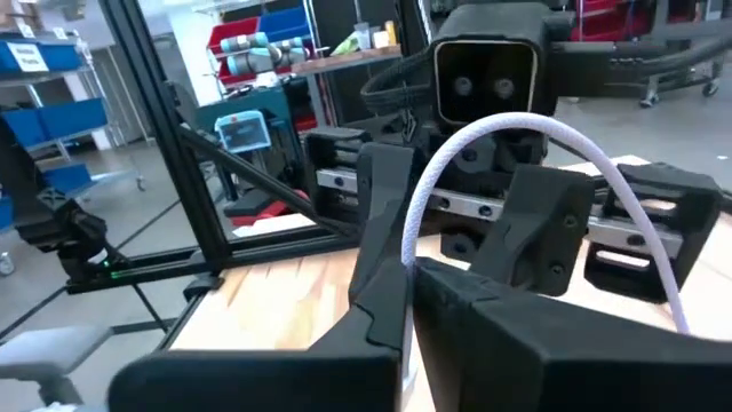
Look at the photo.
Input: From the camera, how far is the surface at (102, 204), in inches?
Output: Looks like 146.2 in.
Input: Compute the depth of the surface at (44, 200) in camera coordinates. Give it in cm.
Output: Estimated at 58.8 cm.
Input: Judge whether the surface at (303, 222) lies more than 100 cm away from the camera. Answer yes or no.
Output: No
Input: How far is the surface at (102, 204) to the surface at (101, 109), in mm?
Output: They're about 938 mm apart.
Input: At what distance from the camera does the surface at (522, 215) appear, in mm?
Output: Roughly 139 mm.
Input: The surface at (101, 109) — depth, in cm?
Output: That's 356.0 cm.
